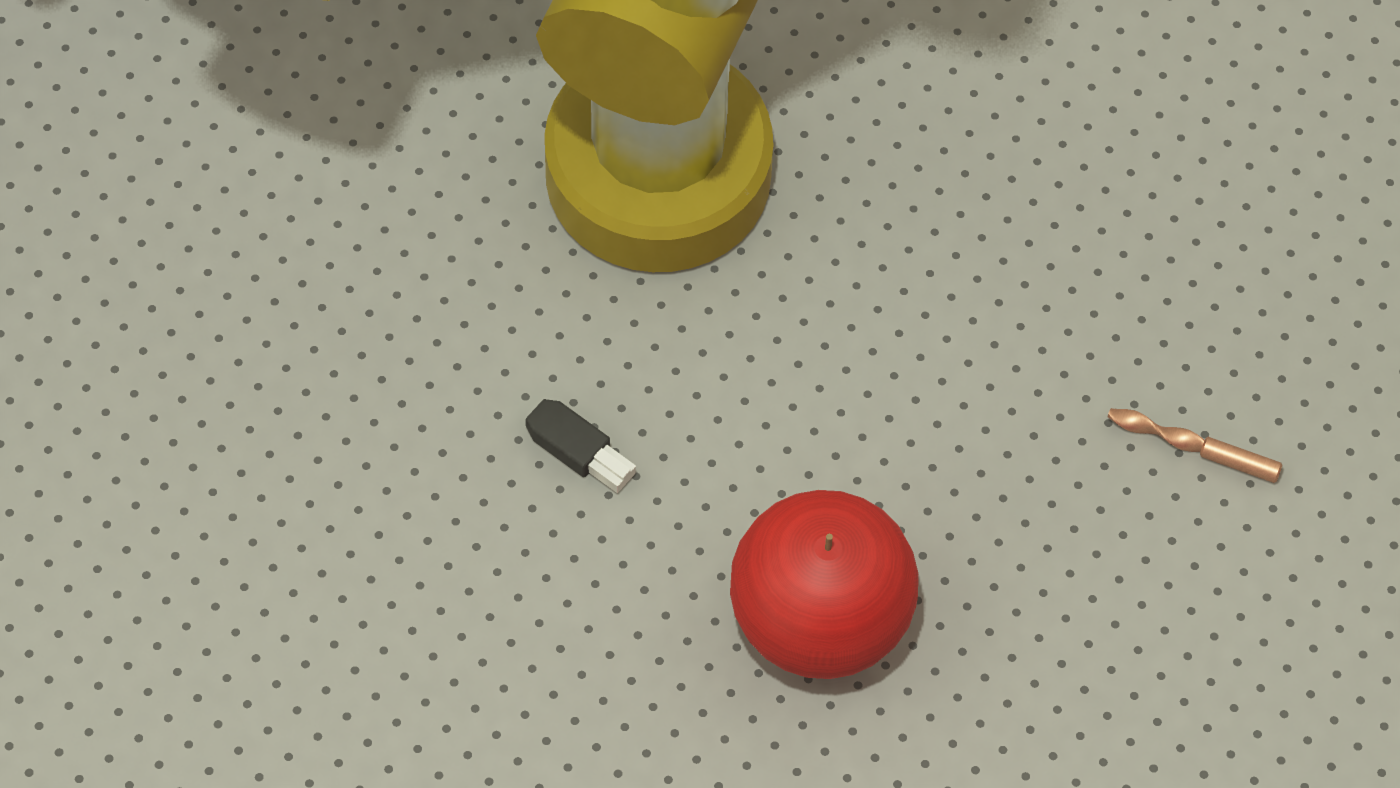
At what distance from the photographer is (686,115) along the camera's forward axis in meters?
1.570

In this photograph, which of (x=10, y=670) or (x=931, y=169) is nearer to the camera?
(x=10, y=670)

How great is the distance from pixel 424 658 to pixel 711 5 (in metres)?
0.281

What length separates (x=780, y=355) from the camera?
65.70 inches

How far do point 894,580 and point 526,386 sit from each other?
0.188 metres

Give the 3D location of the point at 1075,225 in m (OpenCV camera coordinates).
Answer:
(0.154, -0.069, 1.698)

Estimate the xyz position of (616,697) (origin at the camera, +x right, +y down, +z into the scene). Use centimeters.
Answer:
(-3.2, 11.8, 160.0)

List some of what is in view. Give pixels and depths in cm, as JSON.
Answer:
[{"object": "plug", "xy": [578, 444], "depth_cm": 163.6}]

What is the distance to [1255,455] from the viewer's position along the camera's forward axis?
1.643 m

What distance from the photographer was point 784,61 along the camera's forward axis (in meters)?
1.731

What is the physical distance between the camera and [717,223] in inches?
65.32

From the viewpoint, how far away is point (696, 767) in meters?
1.588

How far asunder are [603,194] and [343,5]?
6.29 inches

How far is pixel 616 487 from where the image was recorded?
163.3 cm

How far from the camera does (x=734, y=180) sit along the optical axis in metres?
1.665

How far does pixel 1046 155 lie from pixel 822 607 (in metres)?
0.259

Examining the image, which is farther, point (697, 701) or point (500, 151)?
point (500, 151)

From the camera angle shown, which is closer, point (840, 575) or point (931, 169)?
point (840, 575)
